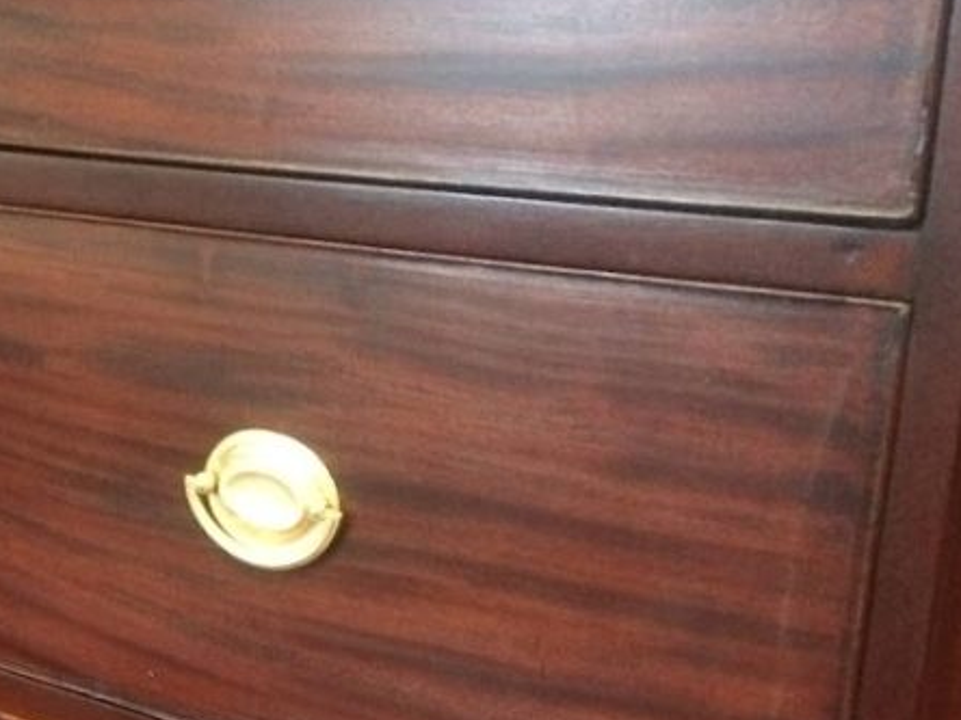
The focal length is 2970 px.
real distance the brass ring pull handle @ (x=265, y=500) to the spot at pixel (x=353, y=143) ... 0.18 m
depth order the brass ring pull handle @ (x=265, y=500) vs the spot at pixel (x=884, y=9) - farther ... The brass ring pull handle @ (x=265, y=500)
3D distance between the spot at pixel (x=565, y=353) and the spot at pixel (x=594, y=662) ... 0.14 m
viewer distance to the spot at pixel (x=565, y=353) ... 1.27 m
the spot at pixel (x=594, y=662) observed depth ... 1.31 m
the spot at pixel (x=353, y=143) distance from lens ... 1.30 m
